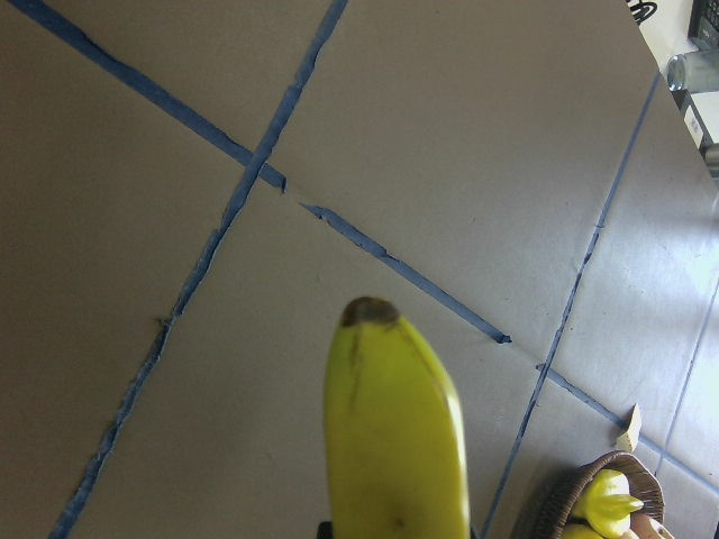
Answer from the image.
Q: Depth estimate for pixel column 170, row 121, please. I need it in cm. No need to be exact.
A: That's 29 cm.
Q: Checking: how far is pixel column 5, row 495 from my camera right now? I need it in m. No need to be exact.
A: It's 0.26 m away.
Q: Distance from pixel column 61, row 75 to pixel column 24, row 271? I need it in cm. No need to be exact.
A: They're about 10 cm apart.
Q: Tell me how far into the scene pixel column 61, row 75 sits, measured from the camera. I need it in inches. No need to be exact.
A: Roughly 10 in from the viewpoint.
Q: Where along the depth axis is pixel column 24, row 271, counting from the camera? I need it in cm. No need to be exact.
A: Estimated at 26 cm.
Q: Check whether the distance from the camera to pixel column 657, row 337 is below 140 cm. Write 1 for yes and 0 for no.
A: 1
